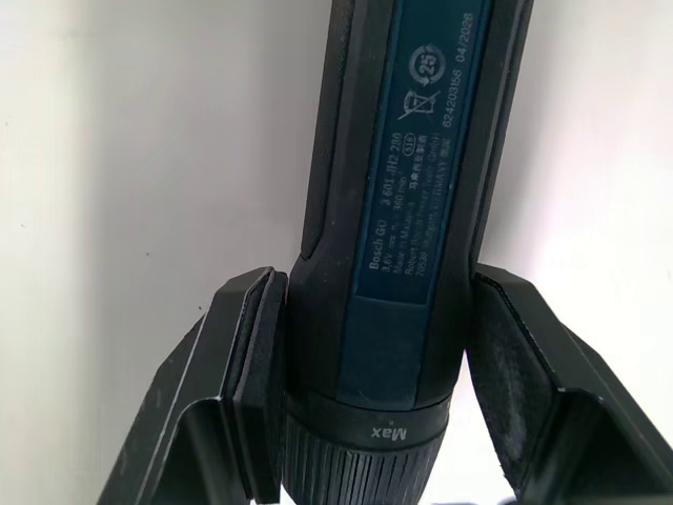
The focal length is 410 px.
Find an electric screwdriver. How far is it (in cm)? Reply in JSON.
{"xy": [419, 76], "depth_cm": 6.4}
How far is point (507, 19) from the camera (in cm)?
6.5
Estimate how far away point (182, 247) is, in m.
0.106
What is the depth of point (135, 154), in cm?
10.2
